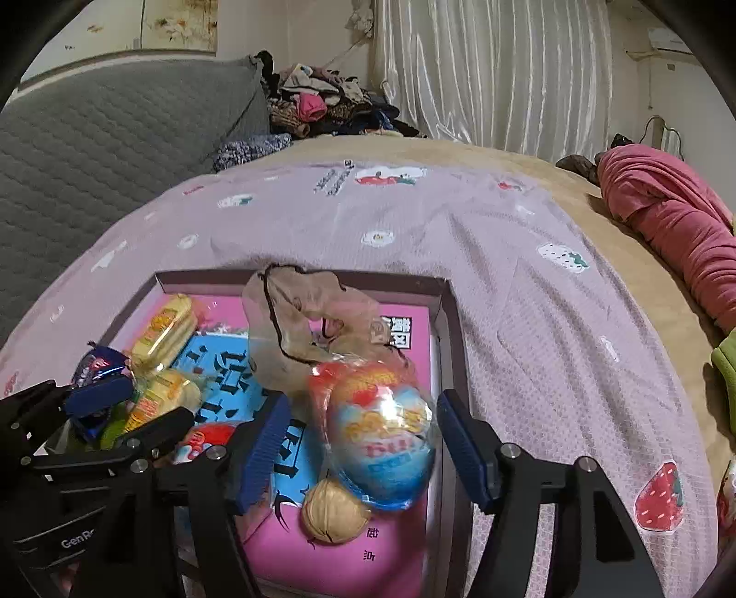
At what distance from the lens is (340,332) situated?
16.1 centimetres

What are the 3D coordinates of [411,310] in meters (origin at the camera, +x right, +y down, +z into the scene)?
(0.037, -0.009, 0.225)

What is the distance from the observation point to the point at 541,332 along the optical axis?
204 mm

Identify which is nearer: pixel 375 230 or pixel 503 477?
pixel 503 477

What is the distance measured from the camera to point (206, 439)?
0.103 m

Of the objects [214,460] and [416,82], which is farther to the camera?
[416,82]

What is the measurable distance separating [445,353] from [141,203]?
2.965ft

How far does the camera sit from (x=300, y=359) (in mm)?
131

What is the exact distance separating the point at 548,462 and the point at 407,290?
0.175 metres

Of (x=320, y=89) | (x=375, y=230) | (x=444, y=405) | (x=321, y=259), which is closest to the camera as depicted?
(x=444, y=405)

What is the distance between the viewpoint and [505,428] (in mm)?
151

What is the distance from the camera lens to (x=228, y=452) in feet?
0.233

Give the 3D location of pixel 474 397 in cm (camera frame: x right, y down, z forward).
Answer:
(7.0, 4.9, 16.8)

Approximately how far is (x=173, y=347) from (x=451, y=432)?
211 mm

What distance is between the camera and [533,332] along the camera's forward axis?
0.671 feet

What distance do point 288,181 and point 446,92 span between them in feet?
6.438

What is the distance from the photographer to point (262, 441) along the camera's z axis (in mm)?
83
